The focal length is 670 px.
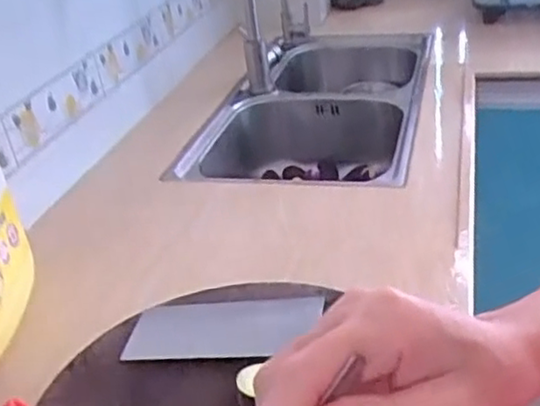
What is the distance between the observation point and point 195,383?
1.928 feet

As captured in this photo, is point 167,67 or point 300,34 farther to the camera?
point 300,34

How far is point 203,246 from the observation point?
77.0 cm

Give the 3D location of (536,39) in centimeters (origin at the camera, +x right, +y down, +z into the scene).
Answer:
(54.9, -33.5, 133.6)

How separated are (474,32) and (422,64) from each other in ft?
0.664

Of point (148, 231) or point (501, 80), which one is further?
point (501, 80)

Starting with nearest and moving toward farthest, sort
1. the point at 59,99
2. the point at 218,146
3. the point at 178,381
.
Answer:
the point at 178,381 < the point at 59,99 < the point at 218,146

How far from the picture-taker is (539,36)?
1340mm

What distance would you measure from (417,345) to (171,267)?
0.535 metres

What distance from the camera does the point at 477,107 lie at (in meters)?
1.194

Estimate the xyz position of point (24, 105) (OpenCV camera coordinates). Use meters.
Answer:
(-0.330, -0.132, 0.938)

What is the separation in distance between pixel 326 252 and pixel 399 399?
1.738 feet

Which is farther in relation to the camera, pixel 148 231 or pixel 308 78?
pixel 308 78

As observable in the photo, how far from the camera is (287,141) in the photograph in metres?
1.258

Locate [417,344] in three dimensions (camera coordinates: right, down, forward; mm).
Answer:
(53, 51, 236)

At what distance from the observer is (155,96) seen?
134.9 centimetres

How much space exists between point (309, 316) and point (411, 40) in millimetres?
917

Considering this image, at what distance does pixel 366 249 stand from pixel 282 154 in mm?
523

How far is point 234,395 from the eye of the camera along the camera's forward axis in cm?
56.0

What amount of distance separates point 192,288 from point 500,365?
495 millimetres

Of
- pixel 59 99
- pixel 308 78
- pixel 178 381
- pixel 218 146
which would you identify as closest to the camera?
pixel 178 381

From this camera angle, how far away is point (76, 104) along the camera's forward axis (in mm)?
1045

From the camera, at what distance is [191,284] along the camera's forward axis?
0.717m
